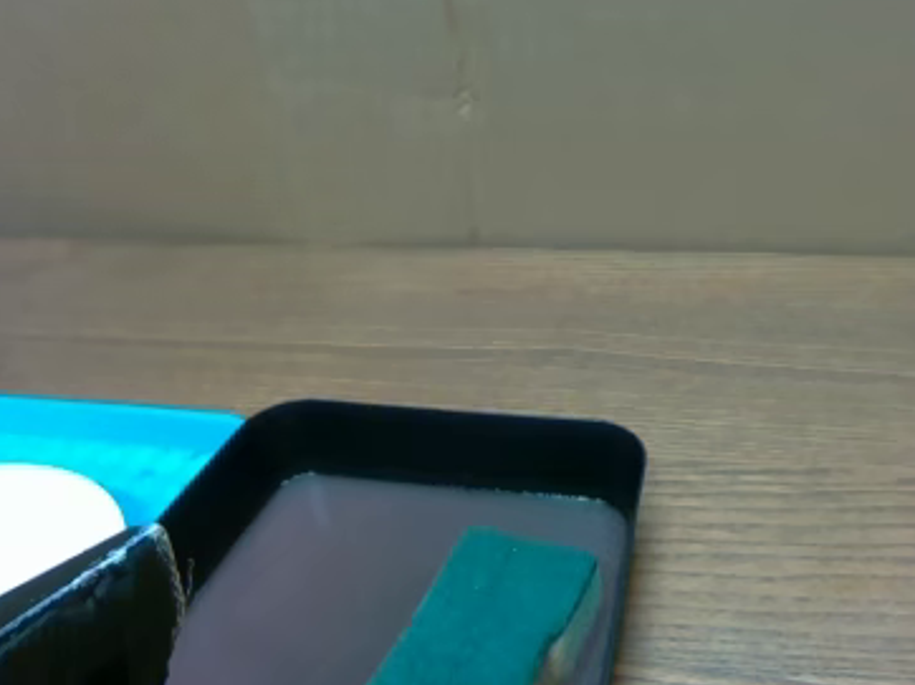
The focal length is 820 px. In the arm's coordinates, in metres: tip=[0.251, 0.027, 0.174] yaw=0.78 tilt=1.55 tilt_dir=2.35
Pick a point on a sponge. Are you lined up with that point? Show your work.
Sponge: at (486, 628)
Spot straight below the gripper: below the image
Error right in the image ≈ -0.035 m
Error up in the image ≈ 0.126 m
Image right, in the arm's axes = (cos(yaw), sin(yaw)) = (cos(0.78), sin(0.78)) = (0.711, 0.703)
Image up, in the arm's axes = (-sin(yaw), cos(yaw)) = (-0.703, 0.711)
Move = error right × image right + error up × image up = -0.035 × (0.711, 0.703) + 0.126 × (-0.703, 0.711) = (-0.113, 0.065) m
Goal = tip + move = (0.251, 0.027) + (-0.113, 0.065) = (0.138, 0.092) m
Length of the move = √((-0.113)² + 0.065²) = 0.130 m
Lined up (within 0.02 m)? 0.130 ≥ 0.02, so no
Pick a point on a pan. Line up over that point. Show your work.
Pan: at (425, 438)
Spot straight below the gripper: below the image
Error right in the image ≈ -0.074 m
Error up in the image ≈ 0.236 m
Image right, in the arm's axes = (cos(yaw), sin(yaw)) = (cos(0.78), sin(0.78)) = (0.711, 0.703)
Image up, in the arm's axes = (-sin(yaw), cos(yaw)) = (-0.703, 0.711)
Move = error right × image right + error up × image up = -0.074 × (0.711, 0.703) + 0.236 × (-0.703, 0.711) = (-0.219, 0.116) m
Goal = tip + move = (0.251, 0.027) + (-0.219, 0.116) = (0.032, 0.143) m
Length of the move = √((-0.219)² + 0.116²) = 0.248 m
Lined up already (within 0.02 m)? 0.248 ≥ 0.02, so no
